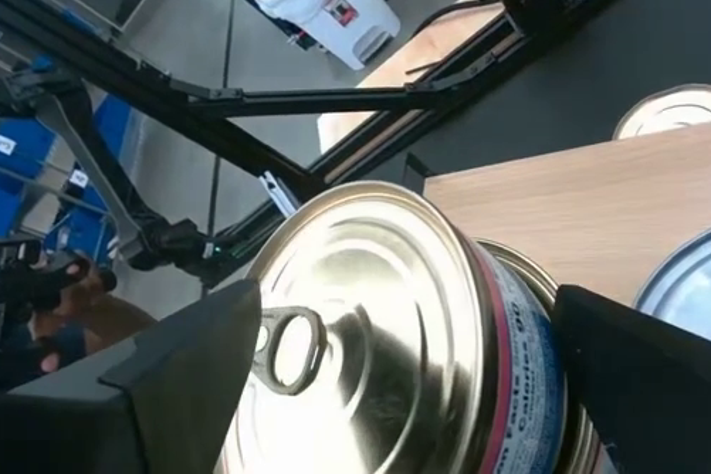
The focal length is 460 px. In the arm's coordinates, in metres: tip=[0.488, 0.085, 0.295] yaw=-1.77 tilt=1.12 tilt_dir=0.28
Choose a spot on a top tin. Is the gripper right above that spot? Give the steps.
Top tin: pixel (270, 320)
Where the gripper would land: (697, 429)
Error right in the image ≈ -0.028 m
Error up in the image ≈ -0.004 m
Image right, in the arm's axes = (cos(yaw), sin(yaw)) = (cos(-1.77), sin(-1.77)) = (-0.198, -0.980)
Image up, in the arm's axes = (-sin(yaw), cos(yaw)) = (0.980, -0.198)
Move = error right · image right + error up · image up = -0.028 · (-0.198, -0.980) + (-0.004) · (0.980, -0.198) = (0.002, 0.028) m
Target = tip + move = (0.488, 0.085) + (0.002, 0.028) = (0.490, 0.113) m
Distance to move = √(0.002² + 0.028²) = 0.028 m
Lined up (within 0.02 m)? 0.028 ≥ 0.02, so no
